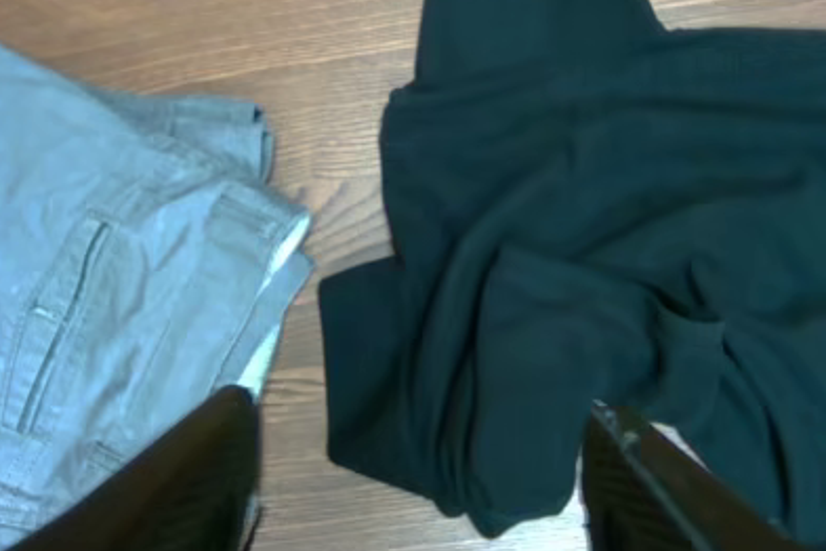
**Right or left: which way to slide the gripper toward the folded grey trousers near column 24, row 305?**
left

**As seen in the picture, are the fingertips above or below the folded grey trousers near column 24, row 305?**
below

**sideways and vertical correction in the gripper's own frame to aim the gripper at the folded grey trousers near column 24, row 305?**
23.3 centimeters left, 16.7 centimeters down

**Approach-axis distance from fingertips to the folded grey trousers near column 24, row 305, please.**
25.1 centimeters

